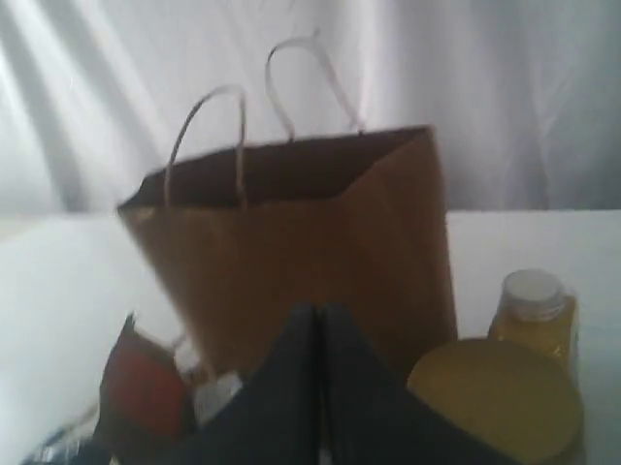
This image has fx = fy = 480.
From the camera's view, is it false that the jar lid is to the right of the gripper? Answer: no
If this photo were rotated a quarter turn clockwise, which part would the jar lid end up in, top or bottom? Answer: bottom
